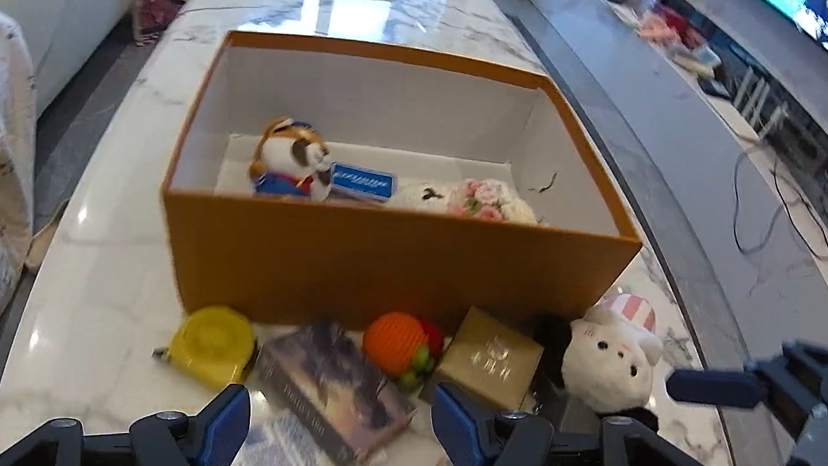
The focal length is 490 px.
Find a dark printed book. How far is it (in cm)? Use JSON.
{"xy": [317, 373], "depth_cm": 28.2}
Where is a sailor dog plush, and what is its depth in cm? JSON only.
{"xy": [292, 158], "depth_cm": 35.9}
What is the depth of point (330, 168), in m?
0.375
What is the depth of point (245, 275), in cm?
29.1
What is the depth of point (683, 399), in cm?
20.0
